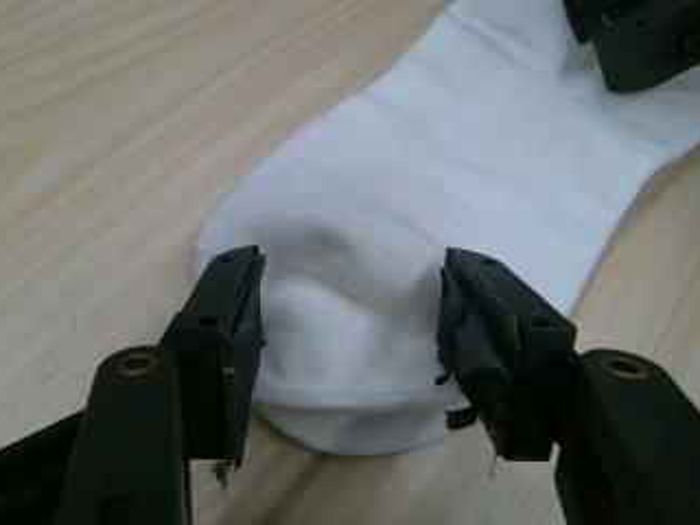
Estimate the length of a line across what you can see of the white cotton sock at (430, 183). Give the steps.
Physical span ≈ 7.6 cm
Opposite edges: (346, 99), (546, 298)
Apparent span = √((546 - 346)² + (298 - 99)²) = 282 px
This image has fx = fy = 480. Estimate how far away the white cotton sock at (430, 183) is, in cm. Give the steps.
Distance = focal length · physical span / apparent span = 480 · 7.6 / 282 = 12.9 cm
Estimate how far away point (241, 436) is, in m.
0.08
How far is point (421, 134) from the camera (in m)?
0.14
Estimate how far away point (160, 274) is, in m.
0.12
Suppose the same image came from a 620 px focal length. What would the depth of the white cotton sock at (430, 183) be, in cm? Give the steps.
Distance = focal length · physical span / apparent span = 620 · 7.6 / 282 = 16.7 cm
